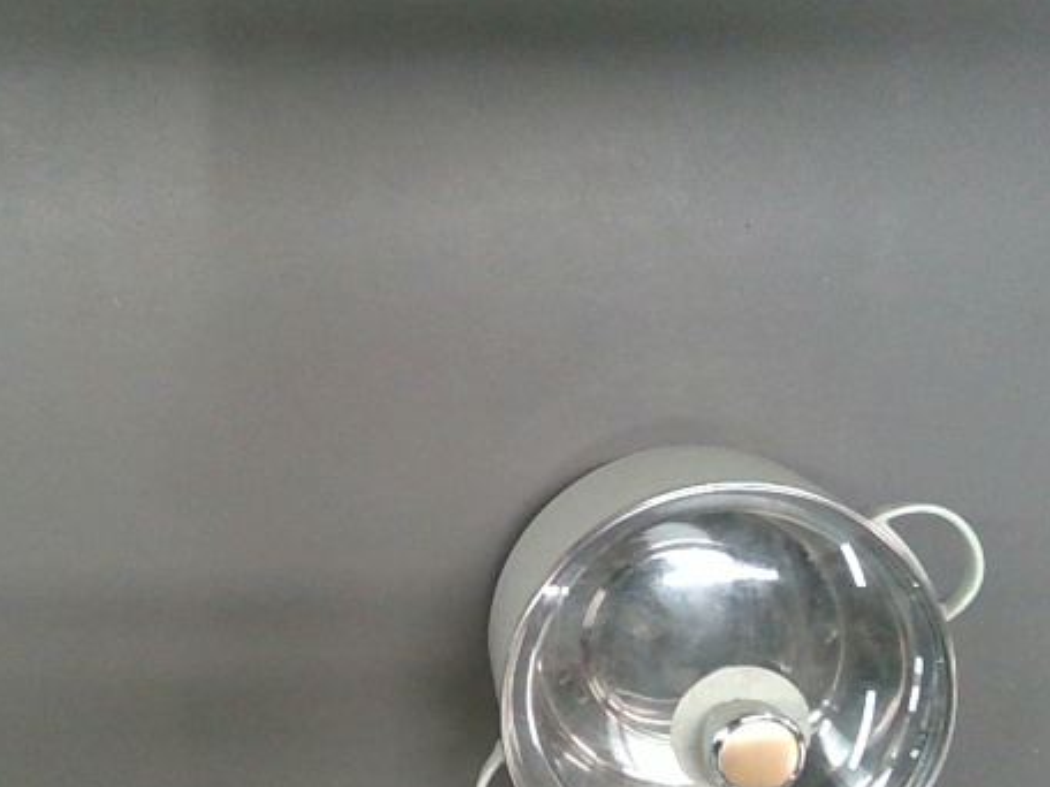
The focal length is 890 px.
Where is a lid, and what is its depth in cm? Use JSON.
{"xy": [733, 709], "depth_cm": 42.8}
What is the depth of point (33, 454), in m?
0.608
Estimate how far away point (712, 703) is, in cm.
43.8
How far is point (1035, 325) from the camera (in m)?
0.552
